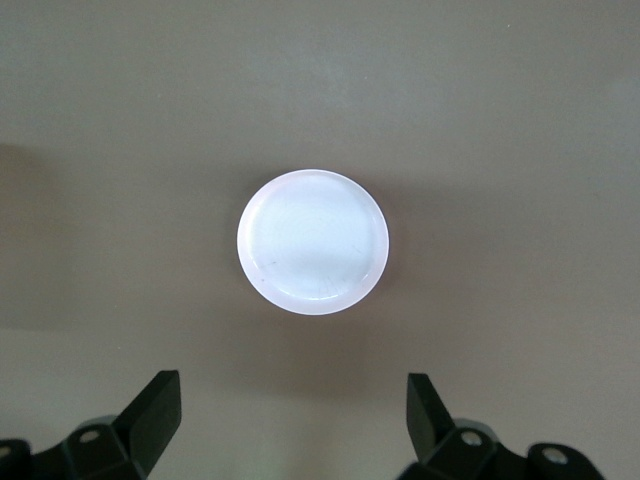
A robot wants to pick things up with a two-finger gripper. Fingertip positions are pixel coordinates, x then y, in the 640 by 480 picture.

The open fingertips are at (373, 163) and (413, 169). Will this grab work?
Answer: No

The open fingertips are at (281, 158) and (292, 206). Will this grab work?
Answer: Yes

